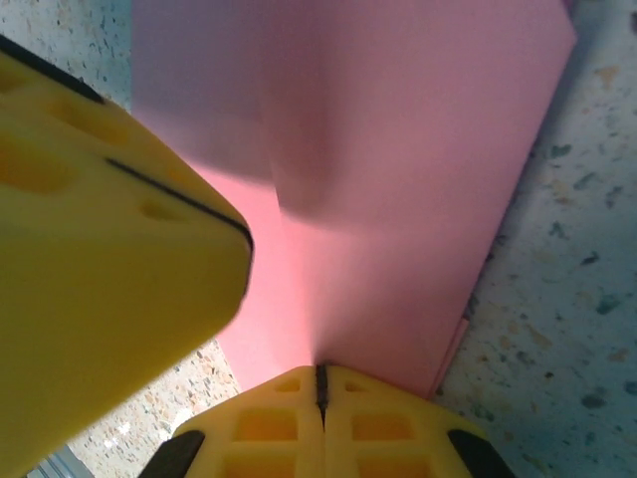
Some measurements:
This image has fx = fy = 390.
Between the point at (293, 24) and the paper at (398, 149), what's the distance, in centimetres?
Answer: 3.2
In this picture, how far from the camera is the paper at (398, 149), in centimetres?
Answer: 6.8
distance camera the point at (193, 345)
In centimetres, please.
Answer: 5.5
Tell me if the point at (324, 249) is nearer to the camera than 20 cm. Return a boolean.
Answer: True
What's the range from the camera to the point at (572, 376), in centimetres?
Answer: 6.2
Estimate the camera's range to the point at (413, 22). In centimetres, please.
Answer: 6.1
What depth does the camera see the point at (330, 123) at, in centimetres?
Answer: 7.4
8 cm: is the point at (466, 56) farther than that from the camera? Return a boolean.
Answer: False
